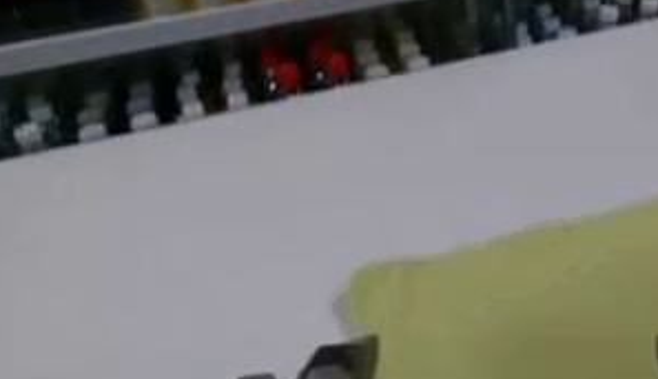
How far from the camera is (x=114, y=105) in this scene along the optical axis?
1.25 m

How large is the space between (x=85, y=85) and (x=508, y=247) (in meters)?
1.04

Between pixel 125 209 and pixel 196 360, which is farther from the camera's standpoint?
pixel 125 209

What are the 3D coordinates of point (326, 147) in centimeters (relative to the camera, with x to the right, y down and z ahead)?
(0.1, -3.2, 55.8)

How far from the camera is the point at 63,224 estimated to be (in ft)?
1.73

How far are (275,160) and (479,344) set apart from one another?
24.3cm

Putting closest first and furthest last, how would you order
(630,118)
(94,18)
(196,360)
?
(196,360)
(630,118)
(94,18)

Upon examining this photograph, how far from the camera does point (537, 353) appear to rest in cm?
34.7

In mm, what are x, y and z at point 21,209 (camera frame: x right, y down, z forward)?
(-207, 13, 554)

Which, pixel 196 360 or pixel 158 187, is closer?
pixel 196 360

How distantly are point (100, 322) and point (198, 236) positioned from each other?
8.1cm

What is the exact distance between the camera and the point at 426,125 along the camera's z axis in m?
0.56

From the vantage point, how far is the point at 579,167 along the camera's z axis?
47.6 centimetres

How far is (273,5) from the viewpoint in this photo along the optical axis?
1.09 meters

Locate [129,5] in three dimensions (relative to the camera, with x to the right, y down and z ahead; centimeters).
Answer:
(-27.3, -26.0, 109.7)

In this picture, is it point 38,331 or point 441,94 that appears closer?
point 38,331

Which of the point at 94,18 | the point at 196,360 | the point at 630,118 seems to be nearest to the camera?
the point at 196,360

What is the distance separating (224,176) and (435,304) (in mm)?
213

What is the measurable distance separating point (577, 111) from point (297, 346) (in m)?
0.29

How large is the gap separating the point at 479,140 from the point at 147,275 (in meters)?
0.24

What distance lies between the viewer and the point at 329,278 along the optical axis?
42.8 centimetres

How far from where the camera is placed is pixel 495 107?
0.57 meters

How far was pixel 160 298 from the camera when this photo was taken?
44.3 centimetres
